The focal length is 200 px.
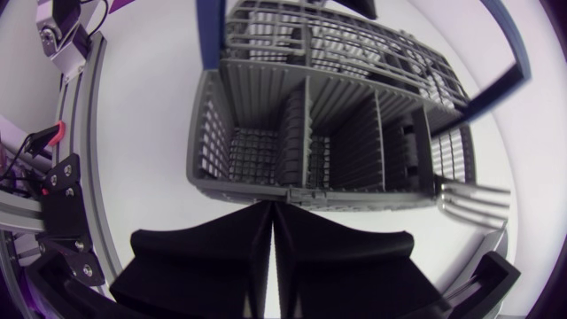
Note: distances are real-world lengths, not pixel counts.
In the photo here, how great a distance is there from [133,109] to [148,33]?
0.578 ft

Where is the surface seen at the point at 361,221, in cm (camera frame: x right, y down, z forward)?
(9.8, 8.3, 20.6)

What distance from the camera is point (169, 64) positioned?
0.253 meters

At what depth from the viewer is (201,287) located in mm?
33

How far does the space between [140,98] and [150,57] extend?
0.084m

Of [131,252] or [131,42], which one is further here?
[131,42]

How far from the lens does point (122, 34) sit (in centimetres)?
27.7

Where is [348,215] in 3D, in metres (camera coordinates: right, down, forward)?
(0.082, 0.075, 0.207)

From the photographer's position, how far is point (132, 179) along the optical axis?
19.6cm

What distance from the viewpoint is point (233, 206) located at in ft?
0.657

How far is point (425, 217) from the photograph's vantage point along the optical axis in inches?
8.39

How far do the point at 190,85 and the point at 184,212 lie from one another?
16.1 centimetres

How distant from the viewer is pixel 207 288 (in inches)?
1.30

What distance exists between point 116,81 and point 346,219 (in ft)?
1.270

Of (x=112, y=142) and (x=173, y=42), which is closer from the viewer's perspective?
(x=112, y=142)

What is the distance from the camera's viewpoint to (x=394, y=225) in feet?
0.678

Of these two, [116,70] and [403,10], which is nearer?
[116,70]
